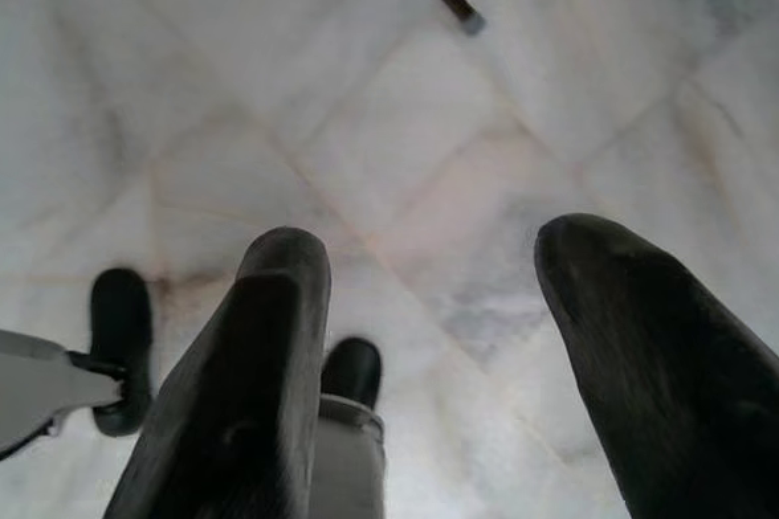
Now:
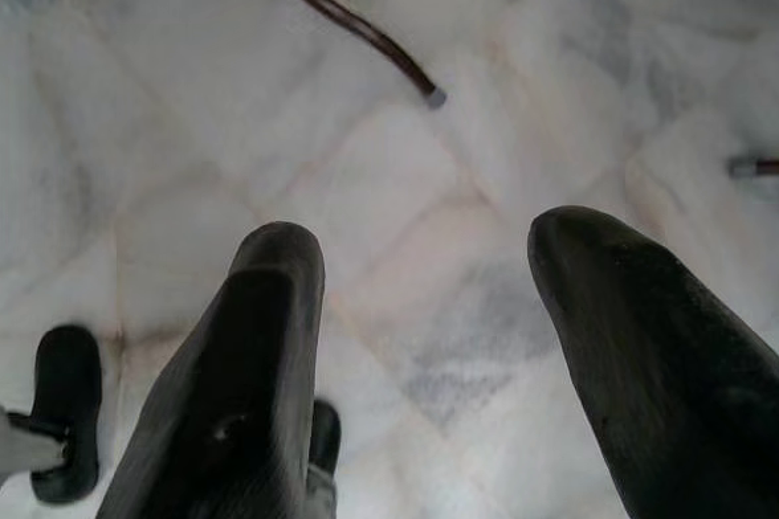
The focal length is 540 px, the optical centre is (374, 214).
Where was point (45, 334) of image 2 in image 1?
[96, 277]
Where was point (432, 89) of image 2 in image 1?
[470, 13]
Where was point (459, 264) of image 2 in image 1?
[499, 199]
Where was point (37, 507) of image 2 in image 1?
[99, 438]
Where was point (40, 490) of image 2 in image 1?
[101, 423]
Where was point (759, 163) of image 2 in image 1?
out of view
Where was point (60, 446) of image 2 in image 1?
[116, 384]
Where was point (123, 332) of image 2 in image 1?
[166, 275]
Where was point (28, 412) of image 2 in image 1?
[87, 351]
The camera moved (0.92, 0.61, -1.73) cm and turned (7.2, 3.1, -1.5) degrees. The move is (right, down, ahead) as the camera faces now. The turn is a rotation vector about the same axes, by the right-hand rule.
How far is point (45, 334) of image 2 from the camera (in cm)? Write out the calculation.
In image 1: (96, 277)
Lens distortion: small
With the camera's turn undone = (96, 277) rotated by (-7.2, -3.1, 1.5) degrees = (48, 342)
Disparity in y = 342 - 334 = 8 px, too small to triangulate
Depth: about 63.6 cm
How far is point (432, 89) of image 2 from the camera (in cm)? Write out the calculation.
In image 1: (470, 13)
Lens distortion: small
With the camera's turn undone = (470, 13) rotated by (-7.2, -3.1, 1.5) degrees = (441, 91)
Disparity in x = 441 - 432 = 9 px, too small to triangulate
Depth: about 70.2 cm
